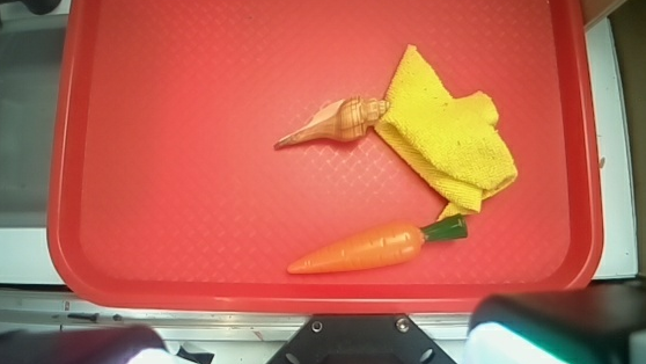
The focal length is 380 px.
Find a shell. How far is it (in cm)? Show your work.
Position in the image: (337, 122)
Edge pixels: (327, 105), (332, 141)
Size in the image = √((332 − 327)² + (141 − 105)²) = 36 px
Physical size ≈ 2.6 cm
Distance from the camera = focal length × physical size ÷ size in the image = 380 × 2.6 ÷ 36 = 27.4 cm
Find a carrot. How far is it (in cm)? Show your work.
Position in the image: (369, 247)
Edge pixels: (290, 264), (467, 231)
Size in the image = √((467 − 290)² + (264 − 231)²) = 180 px
Physical size ≈ 12.6 cm
Distance from the camera = focal length × physical size ÷ size in the image = 380 × 12.6 ÷ 180 = 26.6 cm
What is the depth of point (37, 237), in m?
0.290
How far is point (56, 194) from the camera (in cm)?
27.1
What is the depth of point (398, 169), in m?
0.290
